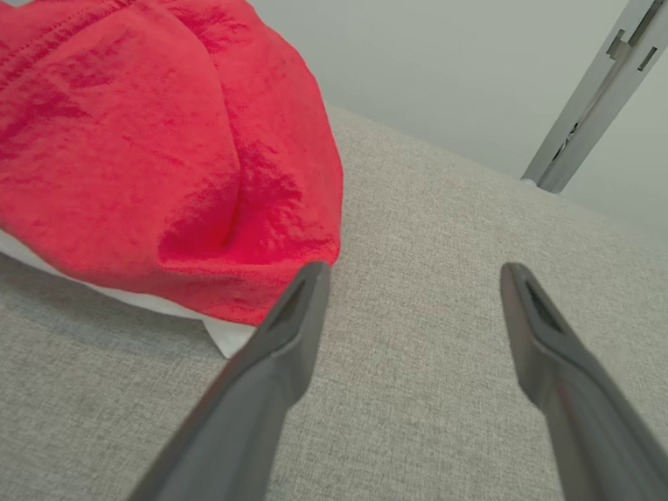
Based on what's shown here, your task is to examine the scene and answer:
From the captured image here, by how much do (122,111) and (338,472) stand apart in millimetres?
169

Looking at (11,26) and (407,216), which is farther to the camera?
(407,216)

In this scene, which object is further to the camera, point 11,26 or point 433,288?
point 433,288

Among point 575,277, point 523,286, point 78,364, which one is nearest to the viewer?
point 523,286

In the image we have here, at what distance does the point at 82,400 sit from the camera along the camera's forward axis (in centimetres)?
17.9

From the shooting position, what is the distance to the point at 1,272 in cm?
21.0

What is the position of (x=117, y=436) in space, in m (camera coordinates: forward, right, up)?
(0.172, -0.081, -0.071)

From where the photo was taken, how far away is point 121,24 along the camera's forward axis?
0.184m

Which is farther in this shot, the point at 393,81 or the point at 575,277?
the point at 393,81

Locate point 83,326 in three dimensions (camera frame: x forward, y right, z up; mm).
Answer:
(200, -107, -33)

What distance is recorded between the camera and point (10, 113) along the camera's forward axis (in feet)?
0.532

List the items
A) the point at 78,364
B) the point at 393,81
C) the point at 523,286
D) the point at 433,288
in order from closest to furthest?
the point at 523,286 → the point at 78,364 → the point at 433,288 → the point at 393,81

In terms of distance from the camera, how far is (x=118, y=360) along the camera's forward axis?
19.2 centimetres

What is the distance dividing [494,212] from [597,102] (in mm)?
417

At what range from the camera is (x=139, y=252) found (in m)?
0.162

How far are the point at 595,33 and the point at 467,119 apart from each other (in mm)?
212

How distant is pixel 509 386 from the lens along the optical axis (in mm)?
217

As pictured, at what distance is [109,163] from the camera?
0.174 m

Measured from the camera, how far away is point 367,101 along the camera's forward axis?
68.7 cm

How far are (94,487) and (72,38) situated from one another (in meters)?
0.165

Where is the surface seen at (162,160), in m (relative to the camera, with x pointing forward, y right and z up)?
(0.177, -0.066, 0.035)

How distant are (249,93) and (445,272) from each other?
0.153 m

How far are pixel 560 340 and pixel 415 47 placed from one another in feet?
2.079
